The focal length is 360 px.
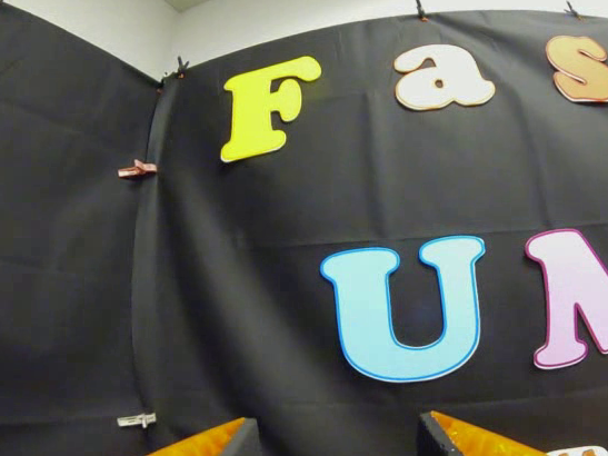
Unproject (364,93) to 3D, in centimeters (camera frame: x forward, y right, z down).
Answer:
(81.6, 14.2, -38.0)

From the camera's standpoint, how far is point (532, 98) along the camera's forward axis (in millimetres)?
631

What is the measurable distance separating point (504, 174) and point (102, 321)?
962 mm

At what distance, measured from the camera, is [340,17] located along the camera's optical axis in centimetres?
95.5

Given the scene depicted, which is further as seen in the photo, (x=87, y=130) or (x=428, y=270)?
(x=87, y=130)

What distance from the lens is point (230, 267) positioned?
2.630 feet

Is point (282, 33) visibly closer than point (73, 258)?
No

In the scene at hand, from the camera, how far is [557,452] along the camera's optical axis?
0.40m

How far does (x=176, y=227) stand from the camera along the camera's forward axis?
0.89 metres

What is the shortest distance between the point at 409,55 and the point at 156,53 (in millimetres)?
1007

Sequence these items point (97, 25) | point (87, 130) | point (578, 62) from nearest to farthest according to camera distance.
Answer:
point (578, 62)
point (87, 130)
point (97, 25)

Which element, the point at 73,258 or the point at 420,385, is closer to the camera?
the point at 420,385

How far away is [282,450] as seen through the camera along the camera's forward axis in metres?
0.61

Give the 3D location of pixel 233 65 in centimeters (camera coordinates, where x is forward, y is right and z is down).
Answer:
(105.6, -24.3, -61.8)

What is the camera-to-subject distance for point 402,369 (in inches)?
23.12

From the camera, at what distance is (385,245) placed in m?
0.68

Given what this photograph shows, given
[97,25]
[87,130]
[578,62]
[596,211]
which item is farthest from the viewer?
[97,25]

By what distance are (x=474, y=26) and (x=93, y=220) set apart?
115.5cm

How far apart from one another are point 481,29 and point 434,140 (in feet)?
1.48

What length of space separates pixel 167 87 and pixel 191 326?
36.71 inches

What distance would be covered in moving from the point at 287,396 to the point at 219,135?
78.3cm

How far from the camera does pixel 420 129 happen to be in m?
0.73

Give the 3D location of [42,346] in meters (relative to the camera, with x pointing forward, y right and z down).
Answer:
(0.551, -0.556, 0.262)
